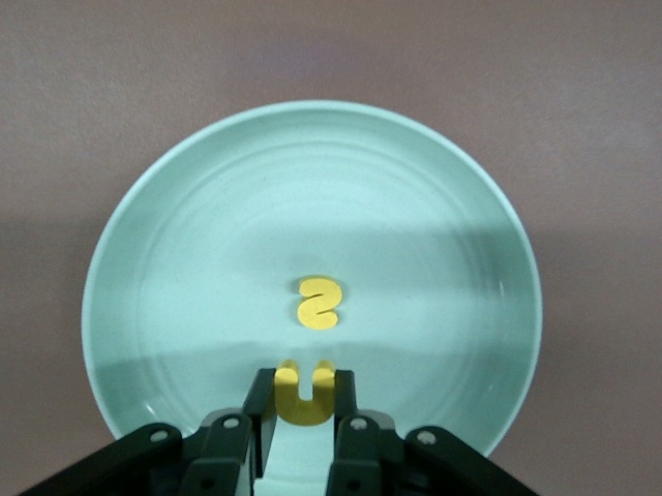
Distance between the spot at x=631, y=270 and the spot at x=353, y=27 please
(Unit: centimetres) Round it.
Roughly 19 centimetres.

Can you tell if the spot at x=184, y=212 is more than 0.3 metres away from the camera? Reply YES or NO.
NO

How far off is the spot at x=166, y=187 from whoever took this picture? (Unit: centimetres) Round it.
That's 16 centimetres.

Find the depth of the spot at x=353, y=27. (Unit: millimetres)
Close to 177 millimetres.

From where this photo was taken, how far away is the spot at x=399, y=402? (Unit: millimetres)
Its depth is about 204 millimetres.

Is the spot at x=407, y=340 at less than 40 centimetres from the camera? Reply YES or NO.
YES

